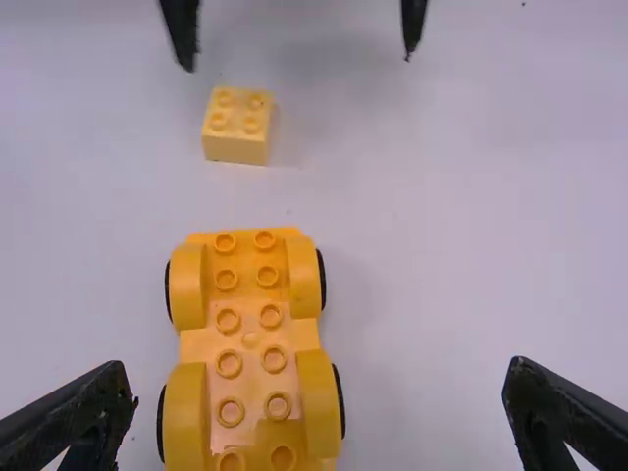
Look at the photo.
Distance of pixel (428, 79) from the lens? [cm] Number only.
25.5

Length of the straight line joining pixel (584, 97) and pixel (218, 297)? [cm] Number only.
27.8

Pixel (381, 175) from pixel (304, 247), distance? [cm] Number only.
8.3

pixel (584, 97) or pixel (304, 247) nearer to camera
pixel (304, 247)

If I'm looking through this camera, how far away is pixel (218, 297)? [cm] Number only.
14.9

